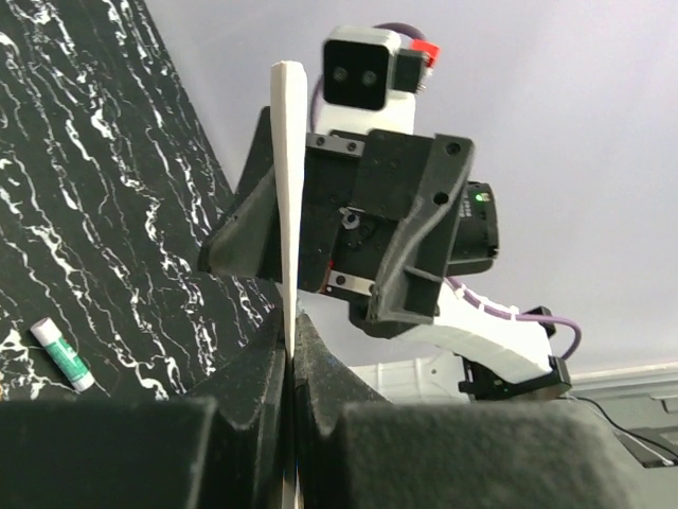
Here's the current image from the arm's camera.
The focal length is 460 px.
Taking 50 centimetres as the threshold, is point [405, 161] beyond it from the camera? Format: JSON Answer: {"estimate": false}
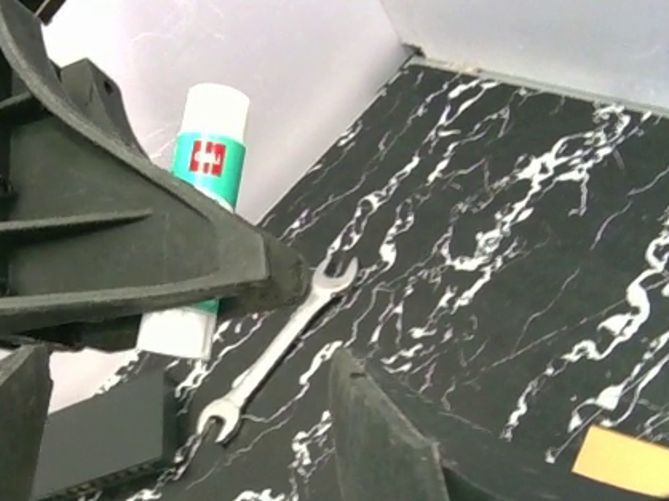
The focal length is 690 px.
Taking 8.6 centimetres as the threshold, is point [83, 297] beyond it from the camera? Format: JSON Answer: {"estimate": true}
